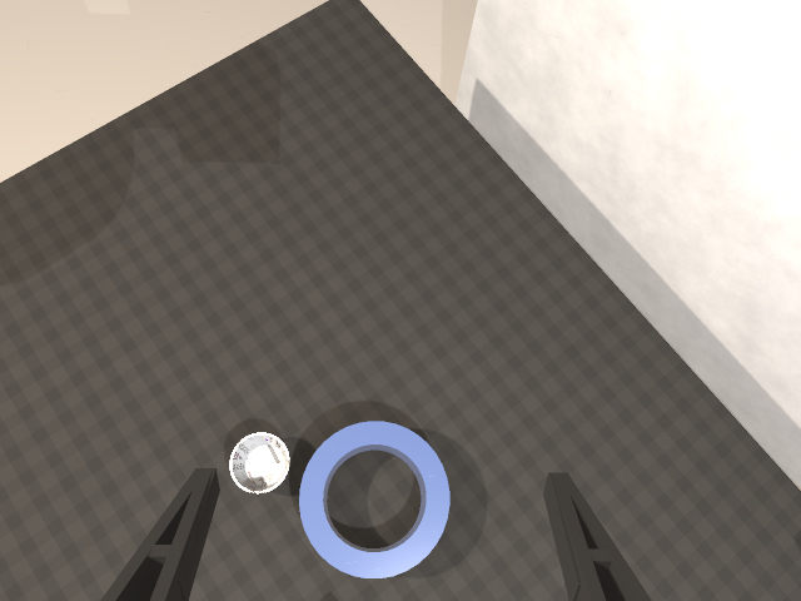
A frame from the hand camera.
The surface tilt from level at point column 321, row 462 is 0 degrees.
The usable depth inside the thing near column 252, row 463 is 2.9 cm.
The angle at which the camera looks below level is 71 degrees.
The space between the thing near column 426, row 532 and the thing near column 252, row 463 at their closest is 1.4 cm.
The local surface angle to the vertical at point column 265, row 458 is 90 degrees.
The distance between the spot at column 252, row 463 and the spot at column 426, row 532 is 15.2 cm.
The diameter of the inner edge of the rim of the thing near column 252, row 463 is 4.2 cm.
